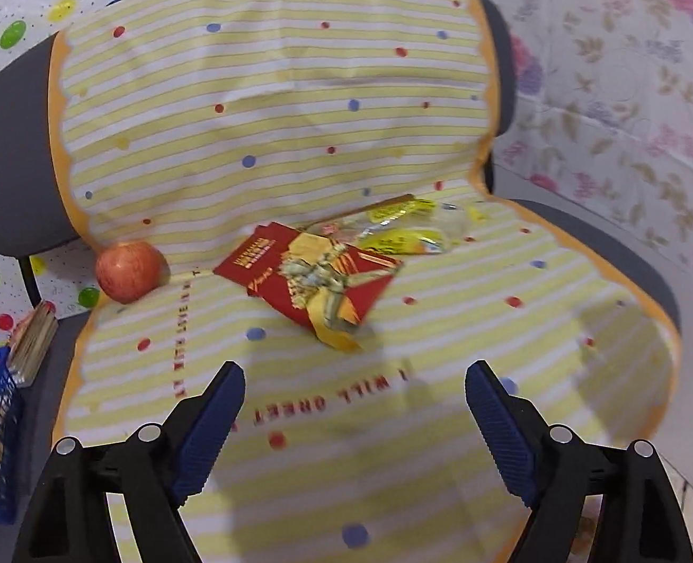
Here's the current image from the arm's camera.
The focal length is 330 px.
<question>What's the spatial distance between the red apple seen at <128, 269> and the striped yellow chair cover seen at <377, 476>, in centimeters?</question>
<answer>About 30.9 centimeters.</answer>
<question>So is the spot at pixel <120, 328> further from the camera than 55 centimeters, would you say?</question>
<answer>No.</answer>
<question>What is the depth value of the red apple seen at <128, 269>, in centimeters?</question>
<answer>About 29.3 centimeters.</answer>
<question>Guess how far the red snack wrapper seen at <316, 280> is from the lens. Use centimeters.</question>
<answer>About 26.7 centimeters.</answer>
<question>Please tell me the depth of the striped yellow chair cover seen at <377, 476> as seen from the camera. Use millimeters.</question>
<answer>About 159 millimeters.</answer>
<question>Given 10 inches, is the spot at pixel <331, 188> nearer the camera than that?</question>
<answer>No.</answer>
